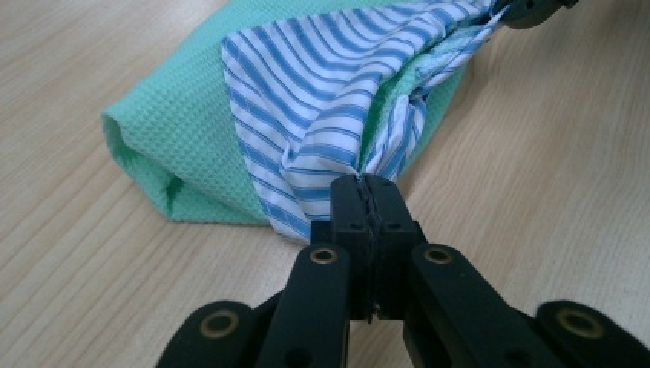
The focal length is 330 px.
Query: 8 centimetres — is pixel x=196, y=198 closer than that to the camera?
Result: nope
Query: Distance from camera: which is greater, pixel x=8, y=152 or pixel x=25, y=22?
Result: pixel x=25, y=22
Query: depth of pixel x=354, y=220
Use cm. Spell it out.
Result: eight centimetres
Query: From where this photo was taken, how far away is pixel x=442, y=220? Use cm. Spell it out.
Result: fourteen centimetres
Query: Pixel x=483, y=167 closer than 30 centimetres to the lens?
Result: yep
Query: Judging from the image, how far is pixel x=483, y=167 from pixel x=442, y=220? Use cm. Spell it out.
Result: three centimetres
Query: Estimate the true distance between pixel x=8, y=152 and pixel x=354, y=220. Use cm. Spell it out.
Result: eighteen centimetres
